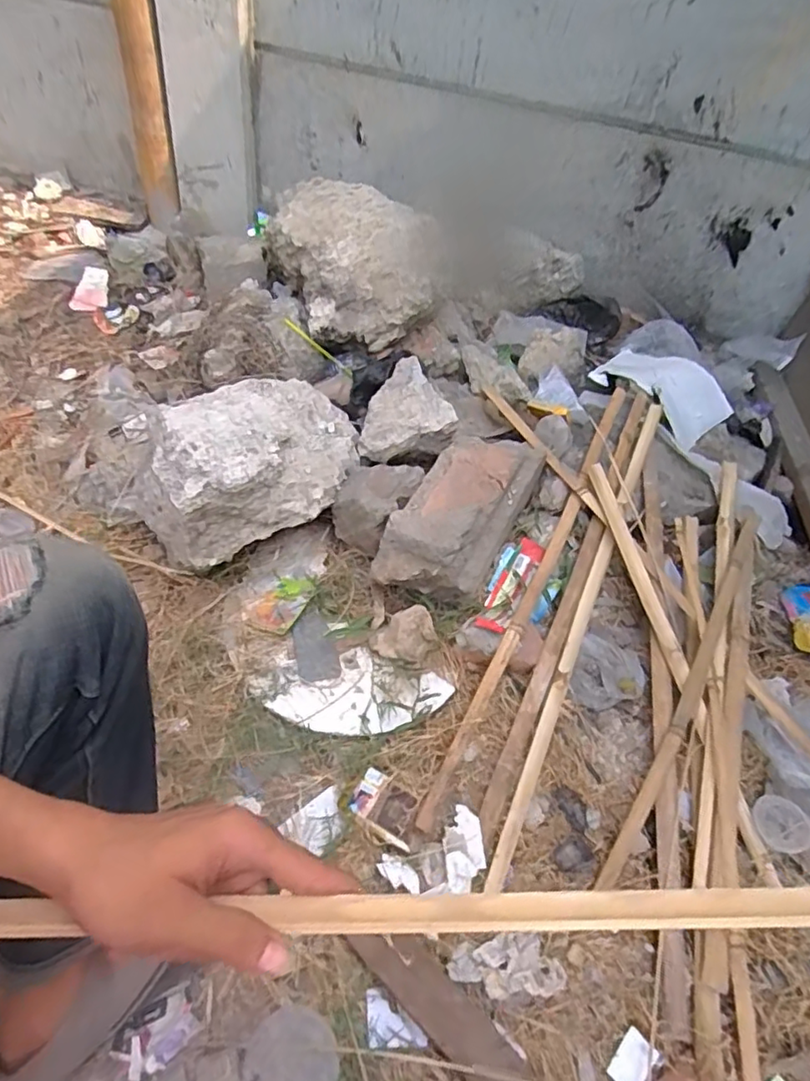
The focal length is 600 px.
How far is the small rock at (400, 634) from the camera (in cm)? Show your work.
Edges: (370, 639), (438, 639)
Real size ≈ 10.2 cm
Apparent size = 438 − 370 = 68 px
Distance from the camera = focal length × real size / apparent size = 600 × 10.2 / 68 = 90.0 cm
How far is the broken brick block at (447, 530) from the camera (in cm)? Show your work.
Edges: (505, 440), (425, 594)
Real size ≈ 27.7 cm
Apparent size = √((505 − 425)² + (594 − 440)²) = 174 px
Distance from the camera = focal length × real size / apparent size = 600 × 27.7 / 174 = 95.5 cm
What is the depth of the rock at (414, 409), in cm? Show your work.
Edges: (404, 358), (404, 457)
Real size ≈ 17.9 cm
Apparent size = 457 − 358 = 99 px
Distance from the camera = focal length × real size / apparent size = 600 × 17.9 / 99 = 108.5 cm
